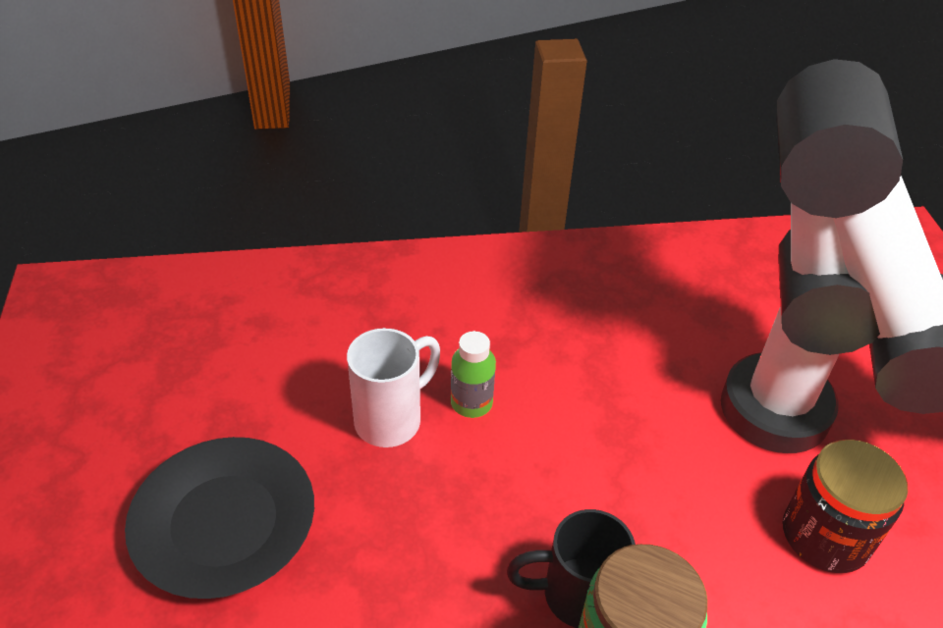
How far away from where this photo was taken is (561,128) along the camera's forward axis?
1.97 metres

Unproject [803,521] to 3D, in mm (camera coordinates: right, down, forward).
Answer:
(297, 186, 807)

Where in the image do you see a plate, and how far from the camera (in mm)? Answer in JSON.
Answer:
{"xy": [219, 517], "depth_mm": 842}

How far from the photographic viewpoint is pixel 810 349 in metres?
0.82

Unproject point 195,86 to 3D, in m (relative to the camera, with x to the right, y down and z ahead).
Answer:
(-0.896, -0.740, 2.930)

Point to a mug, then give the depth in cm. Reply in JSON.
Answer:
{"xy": [389, 399], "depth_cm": 85.4}

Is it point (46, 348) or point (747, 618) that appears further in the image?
point (46, 348)

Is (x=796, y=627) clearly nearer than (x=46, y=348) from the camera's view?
Yes

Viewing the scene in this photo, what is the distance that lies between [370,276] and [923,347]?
0.60 meters

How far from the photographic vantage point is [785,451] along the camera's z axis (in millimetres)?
910

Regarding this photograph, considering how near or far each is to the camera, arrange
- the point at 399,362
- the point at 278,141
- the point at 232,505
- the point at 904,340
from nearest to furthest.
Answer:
the point at 904,340 < the point at 232,505 < the point at 399,362 < the point at 278,141

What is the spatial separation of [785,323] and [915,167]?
235.0 cm

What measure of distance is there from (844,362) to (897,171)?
0.38 meters

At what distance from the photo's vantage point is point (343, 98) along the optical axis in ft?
9.83

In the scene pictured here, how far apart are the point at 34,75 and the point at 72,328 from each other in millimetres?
2021

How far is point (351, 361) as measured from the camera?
865 mm

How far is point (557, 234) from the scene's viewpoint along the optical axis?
3.756 ft

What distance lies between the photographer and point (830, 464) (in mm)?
784

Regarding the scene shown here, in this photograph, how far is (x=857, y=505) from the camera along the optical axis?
755mm
